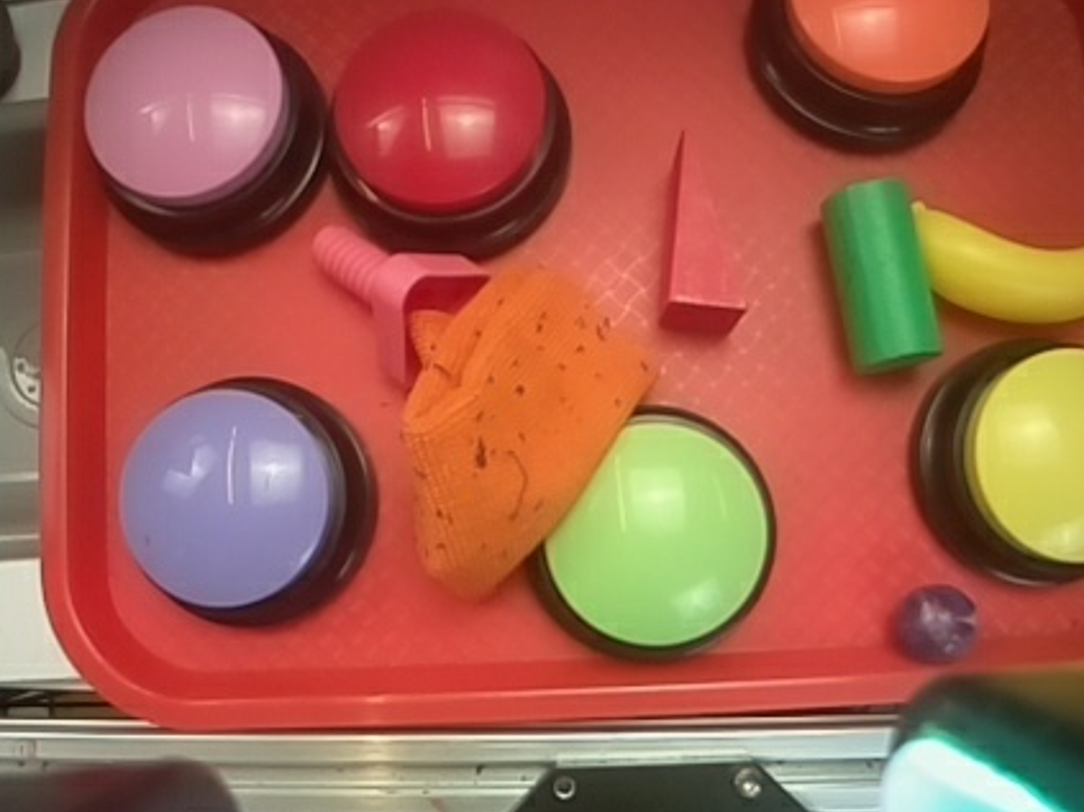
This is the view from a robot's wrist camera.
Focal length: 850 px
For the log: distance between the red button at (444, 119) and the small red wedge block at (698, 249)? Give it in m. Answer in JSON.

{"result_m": 0.092}

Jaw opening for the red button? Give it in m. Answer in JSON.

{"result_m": 0.074}

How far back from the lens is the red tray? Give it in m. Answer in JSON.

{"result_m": 0.289}

